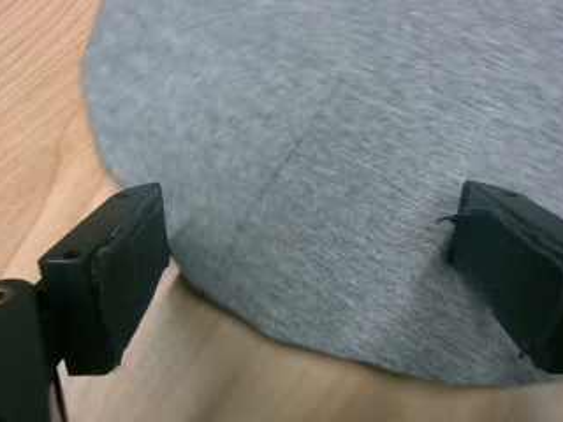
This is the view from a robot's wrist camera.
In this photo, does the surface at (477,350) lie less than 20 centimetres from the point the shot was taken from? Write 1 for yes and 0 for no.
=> 1
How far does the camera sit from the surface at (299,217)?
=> 10.8 centimetres
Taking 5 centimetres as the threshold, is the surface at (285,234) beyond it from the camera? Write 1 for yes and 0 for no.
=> 1
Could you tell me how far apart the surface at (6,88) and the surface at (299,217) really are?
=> 11.9 centimetres
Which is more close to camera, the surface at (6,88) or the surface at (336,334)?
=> The surface at (336,334)
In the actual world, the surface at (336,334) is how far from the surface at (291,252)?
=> 2.5 centimetres
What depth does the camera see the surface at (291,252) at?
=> 10.5 centimetres
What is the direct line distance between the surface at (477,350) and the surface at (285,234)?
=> 5.5 centimetres
